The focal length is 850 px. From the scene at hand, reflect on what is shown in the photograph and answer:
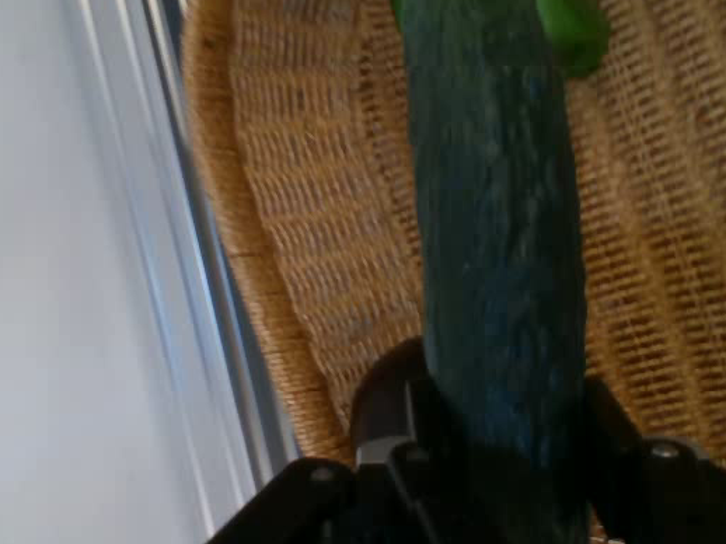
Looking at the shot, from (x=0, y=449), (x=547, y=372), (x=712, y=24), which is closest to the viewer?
(x=547, y=372)

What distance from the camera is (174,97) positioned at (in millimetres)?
486

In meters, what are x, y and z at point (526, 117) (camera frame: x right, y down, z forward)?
(0.029, -0.027, 0.150)

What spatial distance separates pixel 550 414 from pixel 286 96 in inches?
11.26

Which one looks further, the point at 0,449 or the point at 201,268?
the point at 0,449

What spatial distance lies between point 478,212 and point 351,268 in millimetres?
261

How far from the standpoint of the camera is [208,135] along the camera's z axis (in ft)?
1.308

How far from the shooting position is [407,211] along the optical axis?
410mm

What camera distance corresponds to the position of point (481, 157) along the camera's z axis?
151 millimetres

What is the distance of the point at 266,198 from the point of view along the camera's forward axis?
0.407 metres

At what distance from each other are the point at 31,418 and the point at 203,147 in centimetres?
29.7

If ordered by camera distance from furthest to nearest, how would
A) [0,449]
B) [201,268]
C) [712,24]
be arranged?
[0,449], [201,268], [712,24]

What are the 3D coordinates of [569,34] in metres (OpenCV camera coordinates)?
(0.075, -0.086, 0.312)

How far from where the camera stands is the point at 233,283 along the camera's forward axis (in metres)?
0.477

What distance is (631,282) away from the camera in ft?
1.189

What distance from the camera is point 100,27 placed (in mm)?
513

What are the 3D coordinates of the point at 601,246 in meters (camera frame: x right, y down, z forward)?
(0.102, -0.011, 0.367)

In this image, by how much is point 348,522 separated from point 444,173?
0.065 meters

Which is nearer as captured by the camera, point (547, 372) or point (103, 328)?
point (547, 372)

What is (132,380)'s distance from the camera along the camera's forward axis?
1.770 feet

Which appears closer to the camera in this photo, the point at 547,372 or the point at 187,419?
the point at 547,372

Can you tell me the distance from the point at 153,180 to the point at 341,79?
15.1 centimetres

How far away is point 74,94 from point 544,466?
451 millimetres
